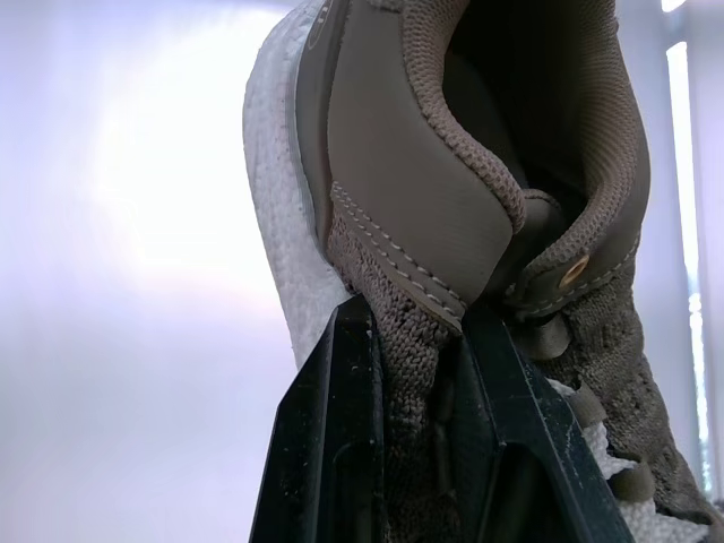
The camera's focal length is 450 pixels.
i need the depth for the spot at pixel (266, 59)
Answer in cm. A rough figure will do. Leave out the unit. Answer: 13
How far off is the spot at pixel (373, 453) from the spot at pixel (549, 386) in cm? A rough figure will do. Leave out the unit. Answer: 3
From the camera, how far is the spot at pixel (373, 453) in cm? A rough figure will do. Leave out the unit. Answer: 6
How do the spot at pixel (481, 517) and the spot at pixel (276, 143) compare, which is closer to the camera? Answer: spot at pixel (481, 517)
